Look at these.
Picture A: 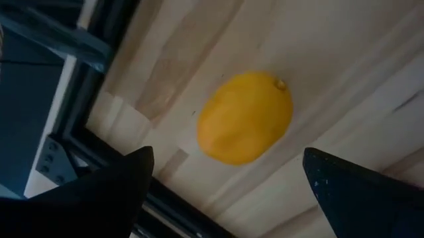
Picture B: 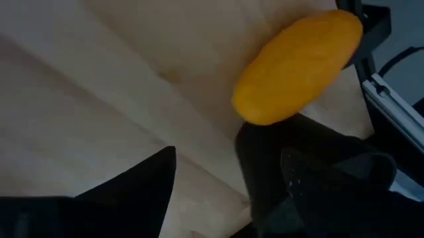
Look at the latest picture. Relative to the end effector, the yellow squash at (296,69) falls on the right.
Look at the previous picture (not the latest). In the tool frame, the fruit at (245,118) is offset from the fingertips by 0.9 cm right, 1.3 cm up and 2.3 cm forward.
